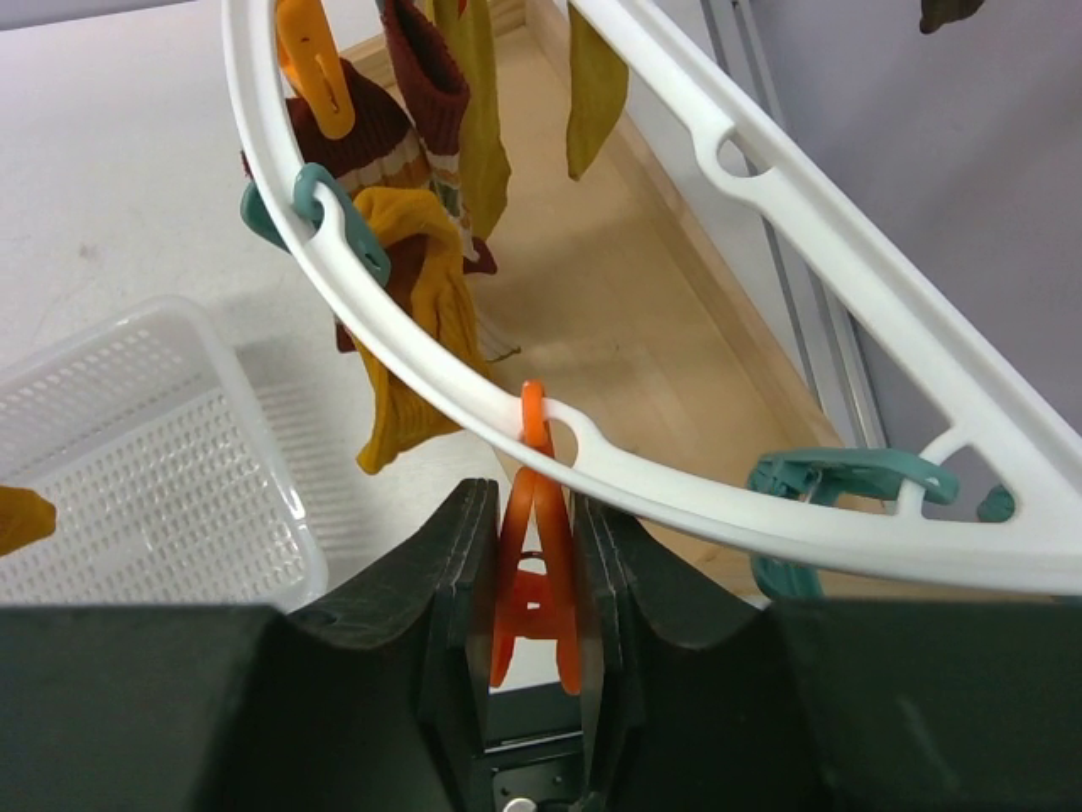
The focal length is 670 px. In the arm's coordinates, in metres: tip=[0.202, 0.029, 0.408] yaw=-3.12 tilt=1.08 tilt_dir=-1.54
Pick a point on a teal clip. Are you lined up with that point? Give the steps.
Teal clip: at (362, 241)
Spot straight below the gripper: (524, 487)
Offset right in the picture ≈ -0.037 m
Offset up in the picture ≈ 0.054 m
Picture right, in the arm's axes = (cos(yaw), sin(yaw)) = (cos(-3.12), sin(-3.12)) = (-1.000, -0.022)
Picture up, in the arm's axes = (-sin(yaw), cos(yaw)) = (0.022, -1.000)
Move = offset right * picture right + offset up * picture up = -0.037 * (-1.000, -0.022) + 0.054 * (0.022, -1.000) = (0.038, -0.053) m
Goal = tip + move = (0.202, 0.029) + (0.038, -0.053) = (0.240, -0.024) m
Distance to move = sqrt(0.038^2 + (-0.053)^2) = 0.065 m
Lined up (within 0.02 m)? 0.065 >= 0.02, so no
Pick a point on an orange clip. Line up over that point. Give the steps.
Orange clip: at (550, 621)
Spot straight below the gripper: (524, 487)
Offset right in the picture ≈ 0.005 m
Offset up in the picture ≈ -0.027 m
Picture right, in the arm's axes = (cos(yaw), sin(yaw)) = (cos(-3.12), sin(-3.12)) = (-1.000, -0.022)
Picture up, in the arm's axes = (-sin(yaw), cos(yaw)) = (0.022, -1.000)
Move = offset right * picture right + offset up * picture up = 0.005 * (-1.000, -0.022) + (-0.027) * (0.022, -1.000) = (-0.006, 0.027) m
Goal = tip + move = (0.202, 0.029) + (-0.006, 0.027) = (0.196, 0.056) m
Distance to move = sqrt((-0.006)^2 + 0.027^2) = 0.028 m
Lined up to begin with (within 0.02 m)? 0.028 >= 0.02, so no
